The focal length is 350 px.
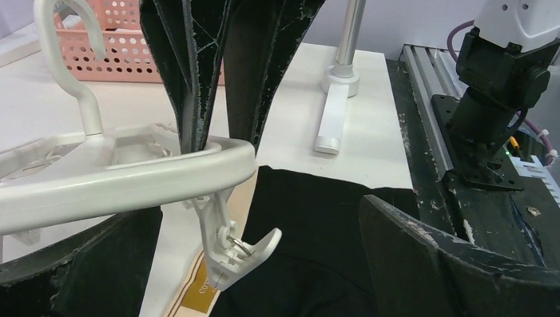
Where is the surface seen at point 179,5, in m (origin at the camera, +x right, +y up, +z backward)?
(-0.041, 0.062, -0.138)

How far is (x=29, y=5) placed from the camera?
657 millimetres

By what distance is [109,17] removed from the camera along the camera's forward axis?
0.636 meters

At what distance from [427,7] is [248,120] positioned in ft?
2.174

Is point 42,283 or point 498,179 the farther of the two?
point 498,179

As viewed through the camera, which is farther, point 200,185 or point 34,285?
point 200,185

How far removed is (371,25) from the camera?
70.4 cm

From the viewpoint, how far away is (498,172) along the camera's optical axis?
1.373ft

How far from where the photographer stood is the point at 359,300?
281 millimetres

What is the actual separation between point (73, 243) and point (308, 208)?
0.279 meters

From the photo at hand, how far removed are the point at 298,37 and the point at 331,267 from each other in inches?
8.86

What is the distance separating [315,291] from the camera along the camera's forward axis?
11.11 inches

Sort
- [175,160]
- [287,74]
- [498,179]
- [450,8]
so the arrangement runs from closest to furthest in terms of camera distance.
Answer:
[175,160] → [498,179] → [287,74] → [450,8]

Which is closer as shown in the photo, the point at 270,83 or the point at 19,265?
the point at 19,265

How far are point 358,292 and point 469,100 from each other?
0.294m

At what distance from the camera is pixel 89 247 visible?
0.086m

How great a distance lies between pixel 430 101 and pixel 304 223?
1.083ft

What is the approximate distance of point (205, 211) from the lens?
0.131 m

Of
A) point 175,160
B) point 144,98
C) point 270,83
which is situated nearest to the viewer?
point 175,160

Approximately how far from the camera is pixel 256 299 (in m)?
0.279

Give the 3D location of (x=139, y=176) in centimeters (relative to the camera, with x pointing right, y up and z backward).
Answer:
(-4.0, -0.5, -9.7)

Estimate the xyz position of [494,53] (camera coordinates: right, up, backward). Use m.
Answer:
(0.230, 0.114, -0.379)

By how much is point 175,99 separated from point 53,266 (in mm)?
97
